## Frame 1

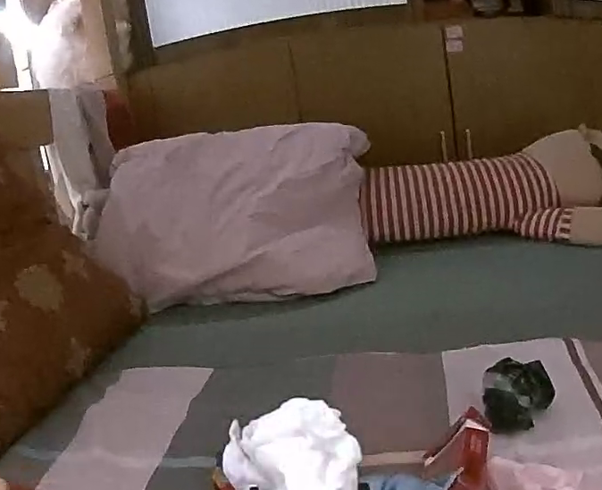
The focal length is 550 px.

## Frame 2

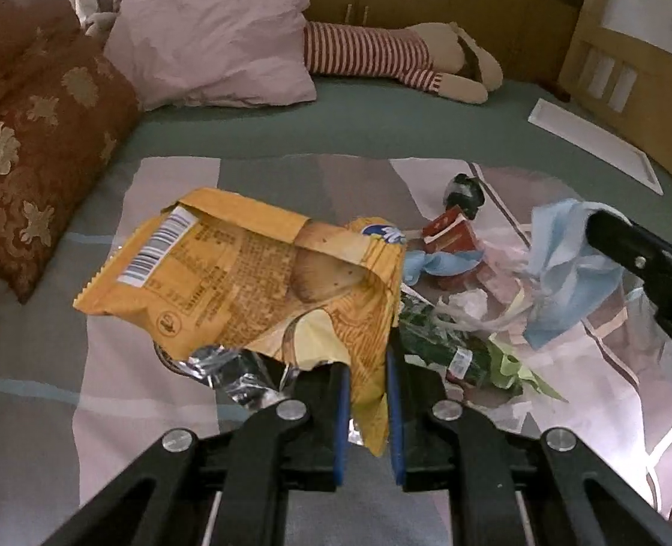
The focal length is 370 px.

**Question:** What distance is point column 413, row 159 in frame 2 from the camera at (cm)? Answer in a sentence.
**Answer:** Measured from the camera, point column 413, row 159 in frame 2 is 60.9 centimetres away.

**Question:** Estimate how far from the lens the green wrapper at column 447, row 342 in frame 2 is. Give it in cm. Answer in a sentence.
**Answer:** From the lens, the green wrapper at column 447, row 342 in frame 2 is about 30.1 centimetres away.

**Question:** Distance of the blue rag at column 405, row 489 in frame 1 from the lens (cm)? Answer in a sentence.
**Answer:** The image puts the blue rag at column 405, row 489 in frame 1 at a depth of 33.6 centimetres.

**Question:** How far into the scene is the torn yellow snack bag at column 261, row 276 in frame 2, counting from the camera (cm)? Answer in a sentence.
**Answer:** Relative to the camera, the torn yellow snack bag at column 261, row 276 in frame 2 sits at a depth of 12.7 centimetres.

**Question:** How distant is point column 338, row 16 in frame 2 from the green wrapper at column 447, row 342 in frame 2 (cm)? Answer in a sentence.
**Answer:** The estimated distance from point column 338, row 16 in frame 2 to the green wrapper at column 447, row 342 in frame 2 is 122.2 centimetres.

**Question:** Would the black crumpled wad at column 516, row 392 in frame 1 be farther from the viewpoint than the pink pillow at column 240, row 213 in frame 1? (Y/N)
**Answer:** N

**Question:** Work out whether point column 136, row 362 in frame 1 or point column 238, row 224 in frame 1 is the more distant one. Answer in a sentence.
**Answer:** Comparing how far point column 136, row 362 in frame 1 and point column 238, row 224 in frame 1 are from the camera, the farther is point column 238, row 224 in frame 1.

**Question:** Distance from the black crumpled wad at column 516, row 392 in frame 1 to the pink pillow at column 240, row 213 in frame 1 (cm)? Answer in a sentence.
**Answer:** The segment joining the pink pillow at column 240, row 213 in frame 1 and the black crumpled wad at column 516, row 392 in frame 1 has a length of 61.1 centimetres.

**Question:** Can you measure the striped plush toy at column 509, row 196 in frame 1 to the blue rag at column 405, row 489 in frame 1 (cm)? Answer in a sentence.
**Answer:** Taking depth into account, the striped plush toy at column 509, row 196 in frame 1 and the blue rag at column 405, row 489 in frame 1 are 79.7 centimetres apart.

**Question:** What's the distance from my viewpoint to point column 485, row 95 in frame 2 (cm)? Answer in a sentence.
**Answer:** The z-distance from the camera to point column 485, row 95 in frame 2 is 91.9 centimetres.

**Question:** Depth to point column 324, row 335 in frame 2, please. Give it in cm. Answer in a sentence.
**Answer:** The distance from the camera to point column 324, row 335 in frame 2 is 11.2 centimetres.

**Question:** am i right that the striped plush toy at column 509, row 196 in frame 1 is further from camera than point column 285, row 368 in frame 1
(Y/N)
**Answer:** Y

